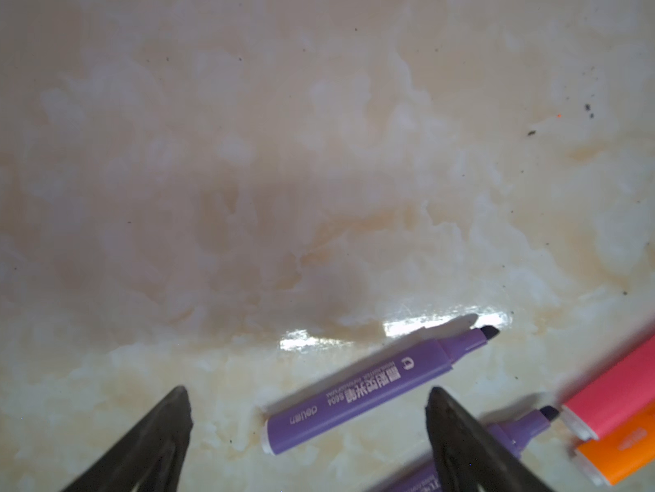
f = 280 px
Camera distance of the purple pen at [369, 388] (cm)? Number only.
13.4
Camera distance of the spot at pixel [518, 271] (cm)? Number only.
13.9
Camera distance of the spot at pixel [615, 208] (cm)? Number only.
13.7
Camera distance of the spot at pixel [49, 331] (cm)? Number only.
13.2
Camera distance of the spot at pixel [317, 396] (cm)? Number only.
14.0
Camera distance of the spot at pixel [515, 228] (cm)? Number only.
13.6
